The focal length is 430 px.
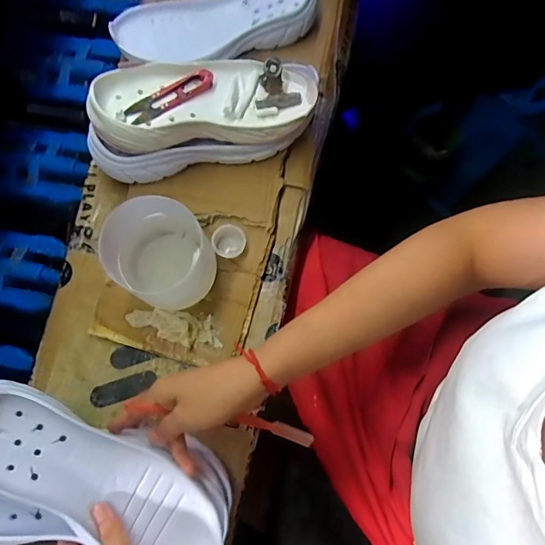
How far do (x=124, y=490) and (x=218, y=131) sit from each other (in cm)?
35.5

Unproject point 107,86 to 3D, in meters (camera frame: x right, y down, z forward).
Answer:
(-0.162, -0.180, 0.451)

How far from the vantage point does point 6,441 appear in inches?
12.43

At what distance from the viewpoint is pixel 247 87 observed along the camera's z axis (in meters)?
0.489

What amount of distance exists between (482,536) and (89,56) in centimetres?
68.9

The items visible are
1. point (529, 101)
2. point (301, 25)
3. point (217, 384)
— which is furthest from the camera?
point (529, 101)

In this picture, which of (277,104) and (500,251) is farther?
(277,104)

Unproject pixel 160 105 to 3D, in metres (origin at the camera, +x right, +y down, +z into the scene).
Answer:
(-0.113, -0.165, 0.457)

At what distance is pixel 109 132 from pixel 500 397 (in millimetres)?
406

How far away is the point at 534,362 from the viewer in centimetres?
24.1

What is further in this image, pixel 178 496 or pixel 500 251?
pixel 178 496

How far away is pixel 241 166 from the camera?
0.503m

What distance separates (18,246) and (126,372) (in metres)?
0.226

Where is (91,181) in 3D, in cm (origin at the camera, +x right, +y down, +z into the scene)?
(-20.9, -10.2, 51.4)

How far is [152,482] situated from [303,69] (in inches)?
17.74

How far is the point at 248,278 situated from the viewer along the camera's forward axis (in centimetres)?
46.6

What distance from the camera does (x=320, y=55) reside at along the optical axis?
56.3cm

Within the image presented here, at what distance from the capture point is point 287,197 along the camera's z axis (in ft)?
1.670

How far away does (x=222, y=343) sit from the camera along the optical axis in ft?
1.469

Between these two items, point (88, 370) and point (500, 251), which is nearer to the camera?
point (500, 251)

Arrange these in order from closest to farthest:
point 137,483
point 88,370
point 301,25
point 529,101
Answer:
point 137,483
point 88,370
point 301,25
point 529,101

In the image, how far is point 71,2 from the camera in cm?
64.6

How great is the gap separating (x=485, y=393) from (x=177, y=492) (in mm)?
262
